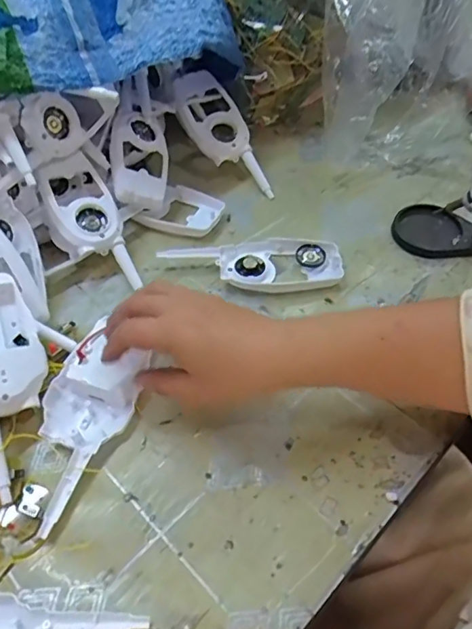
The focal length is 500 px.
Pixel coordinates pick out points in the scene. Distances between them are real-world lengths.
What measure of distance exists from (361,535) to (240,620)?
9.1 centimetres

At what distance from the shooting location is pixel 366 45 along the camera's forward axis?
0.448 meters

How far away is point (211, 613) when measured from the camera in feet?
0.981

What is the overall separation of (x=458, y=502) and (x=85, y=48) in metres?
0.516

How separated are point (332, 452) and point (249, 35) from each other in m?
0.442

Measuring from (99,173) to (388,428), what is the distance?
348mm

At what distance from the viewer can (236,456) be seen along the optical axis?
360 mm

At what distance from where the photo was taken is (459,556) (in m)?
0.418

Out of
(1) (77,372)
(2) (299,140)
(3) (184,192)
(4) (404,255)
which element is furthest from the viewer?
(2) (299,140)

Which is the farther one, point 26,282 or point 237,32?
point 237,32

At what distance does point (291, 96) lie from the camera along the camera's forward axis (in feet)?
2.031

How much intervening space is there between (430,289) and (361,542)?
23.2cm

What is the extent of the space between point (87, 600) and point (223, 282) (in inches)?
10.48

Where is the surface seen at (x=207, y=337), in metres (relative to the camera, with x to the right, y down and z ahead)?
(-0.018, 0.015, 0.313)

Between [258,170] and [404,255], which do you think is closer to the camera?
[404,255]

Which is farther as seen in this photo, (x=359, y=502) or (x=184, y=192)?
(x=184, y=192)

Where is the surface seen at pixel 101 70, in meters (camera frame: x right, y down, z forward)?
(-0.117, -0.212, 0.435)

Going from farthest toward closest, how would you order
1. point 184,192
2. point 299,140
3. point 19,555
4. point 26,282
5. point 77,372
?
point 299,140, point 184,192, point 26,282, point 77,372, point 19,555

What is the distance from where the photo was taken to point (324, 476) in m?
0.348

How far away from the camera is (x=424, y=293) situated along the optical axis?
0.446m

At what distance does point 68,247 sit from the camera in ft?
1.511

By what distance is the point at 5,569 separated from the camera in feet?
1.037

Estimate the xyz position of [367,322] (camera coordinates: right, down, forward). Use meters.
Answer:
(0.083, 0.005, 0.318)
